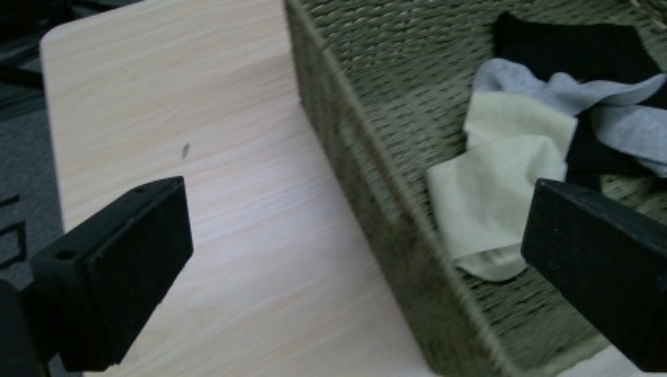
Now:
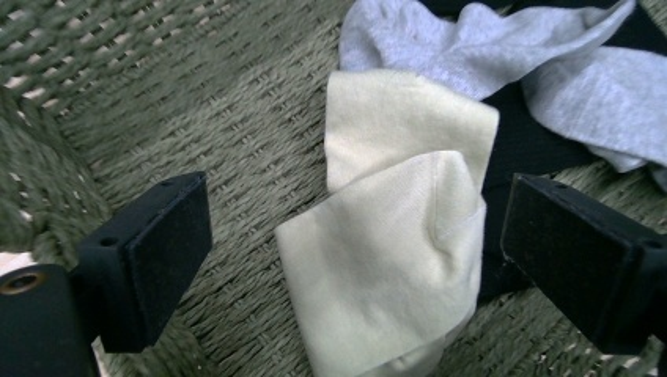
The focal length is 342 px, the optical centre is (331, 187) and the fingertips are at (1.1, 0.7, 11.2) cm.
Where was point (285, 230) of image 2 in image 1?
[434, 170]
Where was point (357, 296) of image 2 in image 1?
[479, 207]
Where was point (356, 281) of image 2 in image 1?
[479, 198]
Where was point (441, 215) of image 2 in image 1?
[536, 168]
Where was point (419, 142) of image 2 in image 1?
[524, 132]
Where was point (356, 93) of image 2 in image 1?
[488, 101]
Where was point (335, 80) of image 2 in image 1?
[477, 94]
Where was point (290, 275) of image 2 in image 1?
[434, 194]
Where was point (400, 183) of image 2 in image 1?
[513, 148]
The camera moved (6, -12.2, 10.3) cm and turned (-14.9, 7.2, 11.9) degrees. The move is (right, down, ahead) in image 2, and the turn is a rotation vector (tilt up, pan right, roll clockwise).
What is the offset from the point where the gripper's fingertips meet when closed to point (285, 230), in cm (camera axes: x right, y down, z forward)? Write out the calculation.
Same point in image 1: (434, 170)
Lens distortion: small
Corrected for the turn = (434, 170) rotated by (14.9, -7.2, -11.9) degrees = (378, 62)
Shift in y = 62 - 230 = -168 px
Pixels from centre = 62 - 187 = -125 px
Depth = (focal length * move down - pixels from centre * move ahead) / shift = (342 * (-12.2) - (-125) * 10.3) / (-168) = (-4172.4 - (-1287.5)) / (-168) = -2884.9 / (-168) = 17.2 cm
Right of the camera = (x - centre x) * depth / focal length = (285 - 331) * 17.2 / 342 = -2.3 cm
Down from the camera = (y - centre y) * depth / focal length = (230 - 187) * 17.2 / 342 = 2.2 cm
Offset = (right, down, depth) - fingertips = (-2.3, 2.2, 17.2) - (1.1, 0.7, 11.2) = (-3.4, 1.5, 6.0) cm
If I closed now, would that point be between the fingertips? no
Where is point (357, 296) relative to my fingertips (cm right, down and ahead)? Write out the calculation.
Same point in image 1: (479, 207)
Lens distortion: small
Corrected for the turn = (479, 207) rotated by (14.9, -7.2, -11.9) degrees = (426, 92)
Shift in y = 92 - 296 = -204 px
Pixels from centre = 92 - 187 = -95 px
Depth = (focal length * move down - pixels from centre * move ahead) / shift = (342 * (-12.2) - (-95) * 10.3) / (-204) = (-4172.4 - (-978.5)) / (-204) = -3193.9 / (-204) = 15.7 cm
Right of the camera = (x - centre x) * depth / focal length = (357 - 331) * 15.7 / 342 = 1.2 cm
Down from the camera = (y - centre y) * depth / focal length = (296 - 187) * 15.7 / 342 = 5.0 cm
Offset = (right, down, depth) - fingertips = (1.2, 5.0, 15.7) - (1.1, 0.7, 11.2) = (0.1, 4.3, 4.5) cm
If I closed now, would that point be between the fingertips? no
